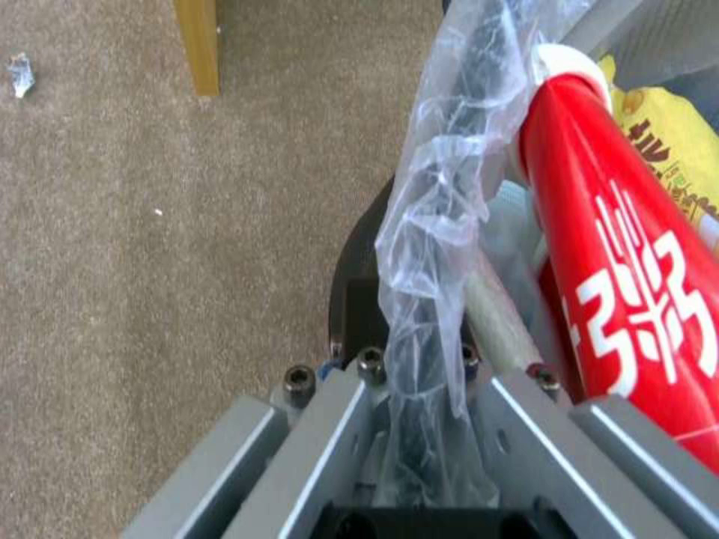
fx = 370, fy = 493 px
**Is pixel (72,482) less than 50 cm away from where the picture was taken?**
yes

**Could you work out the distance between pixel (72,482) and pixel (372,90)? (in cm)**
44.0

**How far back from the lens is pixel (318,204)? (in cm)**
41.7

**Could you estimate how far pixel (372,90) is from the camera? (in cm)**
46.8

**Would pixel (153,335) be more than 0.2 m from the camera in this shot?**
yes

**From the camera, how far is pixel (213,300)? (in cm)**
36.7

